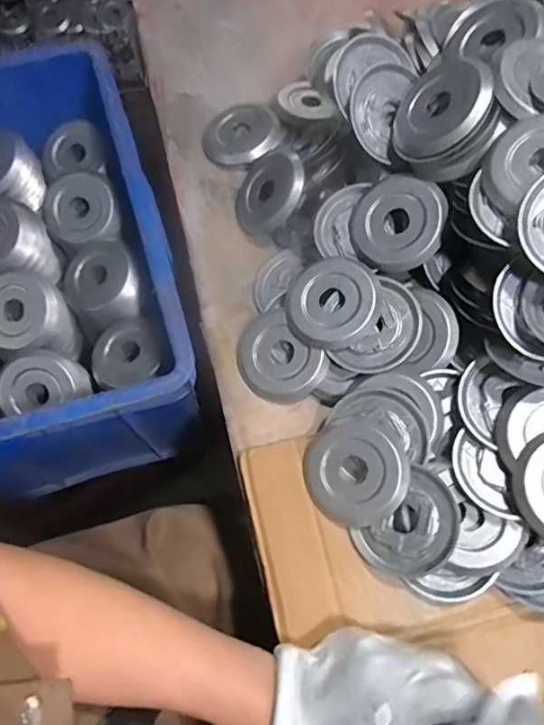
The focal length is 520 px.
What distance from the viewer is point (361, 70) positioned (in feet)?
1.540

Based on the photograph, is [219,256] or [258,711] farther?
[219,256]

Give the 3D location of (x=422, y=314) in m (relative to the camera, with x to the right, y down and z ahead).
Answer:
(0.129, -0.041, 0.449)

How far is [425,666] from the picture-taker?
32.9cm

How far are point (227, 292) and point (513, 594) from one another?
35.8cm

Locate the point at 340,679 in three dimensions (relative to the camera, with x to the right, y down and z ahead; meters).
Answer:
(0.045, 0.207, 0.339)

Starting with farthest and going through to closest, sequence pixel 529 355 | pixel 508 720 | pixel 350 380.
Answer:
pixel 350 380 → pixel 529 355 → pixel 508 720

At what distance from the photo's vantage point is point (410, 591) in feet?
1.347

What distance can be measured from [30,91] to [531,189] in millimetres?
532

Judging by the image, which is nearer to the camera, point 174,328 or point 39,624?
point 39,624

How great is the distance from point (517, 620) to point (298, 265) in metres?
0.356

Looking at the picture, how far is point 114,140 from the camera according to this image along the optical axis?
52.1 centimetres

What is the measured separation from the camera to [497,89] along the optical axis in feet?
1.376

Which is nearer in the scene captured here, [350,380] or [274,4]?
[350,380]

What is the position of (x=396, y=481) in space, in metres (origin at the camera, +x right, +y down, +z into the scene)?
(0.097, 0.093, 0.407)

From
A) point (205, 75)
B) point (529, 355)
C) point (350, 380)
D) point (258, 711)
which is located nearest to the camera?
point (258, 711)

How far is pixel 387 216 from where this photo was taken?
1.542 ft

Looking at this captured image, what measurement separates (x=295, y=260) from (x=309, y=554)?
274 millimetres

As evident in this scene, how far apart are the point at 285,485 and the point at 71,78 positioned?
0.505m

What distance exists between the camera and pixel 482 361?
0.426 meters

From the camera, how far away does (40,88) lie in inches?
23.26

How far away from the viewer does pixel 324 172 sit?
1.682 feet

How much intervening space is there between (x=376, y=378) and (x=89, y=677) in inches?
11.59
